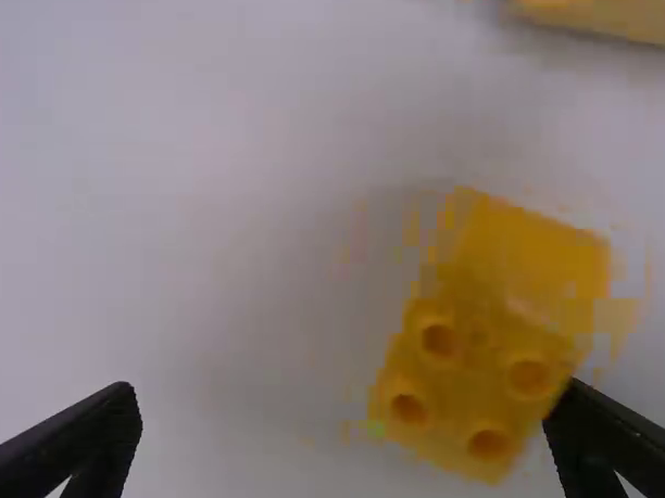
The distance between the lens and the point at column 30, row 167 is 12.2 cm.
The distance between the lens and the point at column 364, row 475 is 11.9 cm.
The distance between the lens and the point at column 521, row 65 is 7.9 cm.
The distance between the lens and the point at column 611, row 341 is 8.9 cm.
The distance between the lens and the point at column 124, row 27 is 10.1 cm.
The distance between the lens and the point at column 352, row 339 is 10.7 cm.
